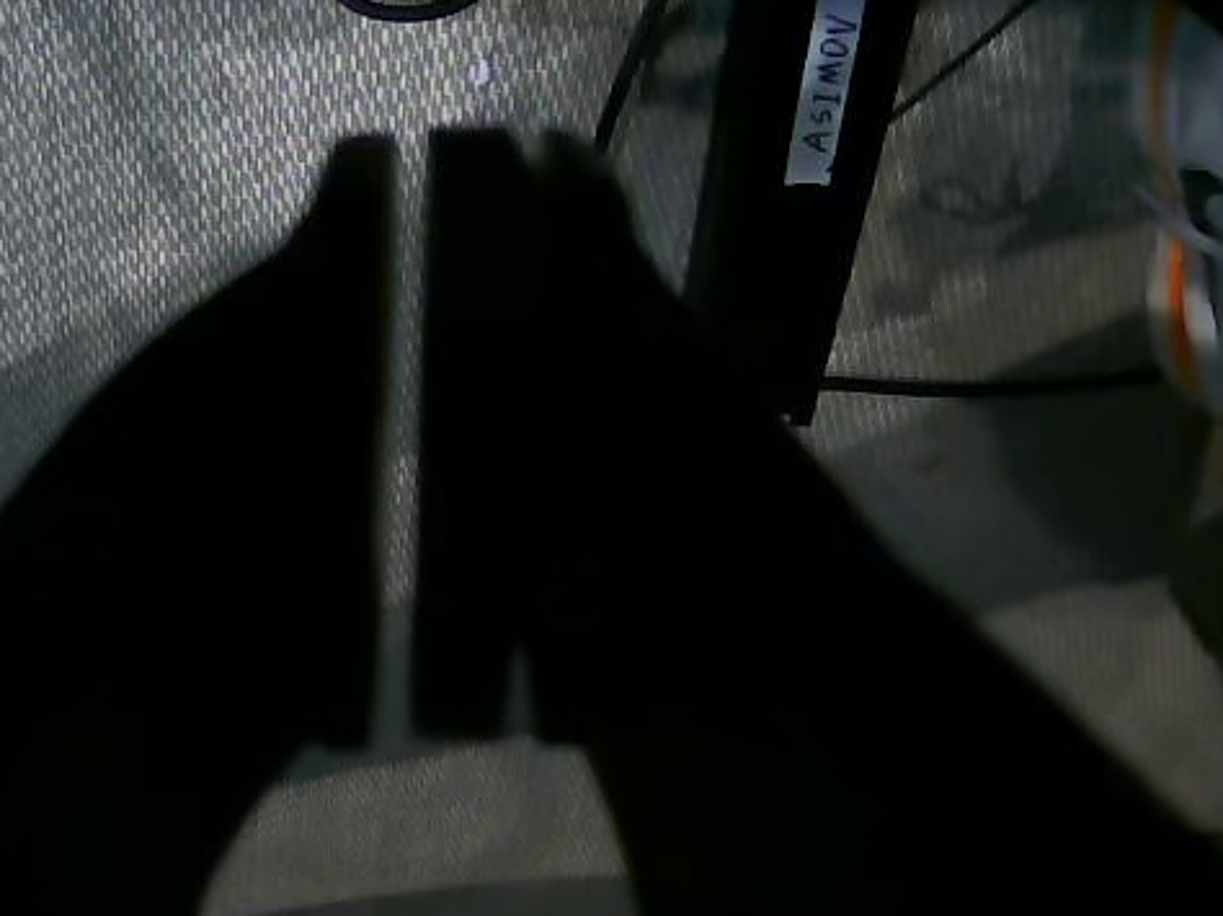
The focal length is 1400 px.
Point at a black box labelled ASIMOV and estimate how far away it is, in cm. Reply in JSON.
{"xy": [832, 94], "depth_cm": 62.9}
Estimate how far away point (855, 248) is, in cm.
67.9
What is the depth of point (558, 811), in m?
1.086
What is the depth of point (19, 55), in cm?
68.8
